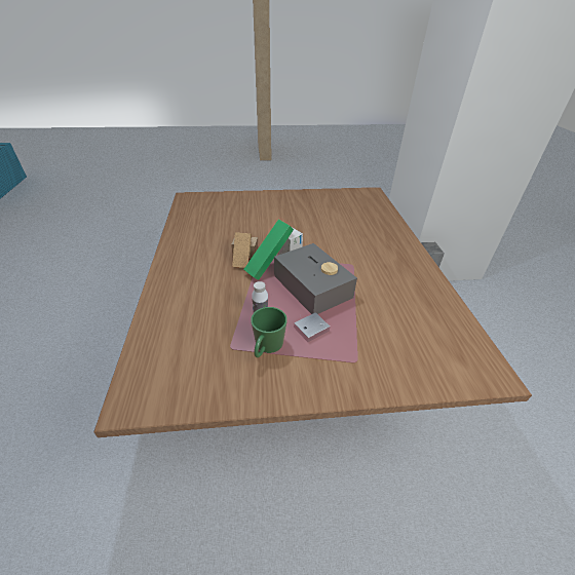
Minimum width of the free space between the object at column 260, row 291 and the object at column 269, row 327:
4.4 cm
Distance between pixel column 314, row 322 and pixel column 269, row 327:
12.1 cm
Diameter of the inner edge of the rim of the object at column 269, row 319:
8.1 cm
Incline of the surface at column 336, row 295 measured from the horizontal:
90 deg
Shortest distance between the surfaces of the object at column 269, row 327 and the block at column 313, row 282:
10.9 cm
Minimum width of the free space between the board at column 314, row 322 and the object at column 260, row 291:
8.4 cm
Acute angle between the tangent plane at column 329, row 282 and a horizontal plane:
1 deg
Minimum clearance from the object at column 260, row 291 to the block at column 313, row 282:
9.9 cm
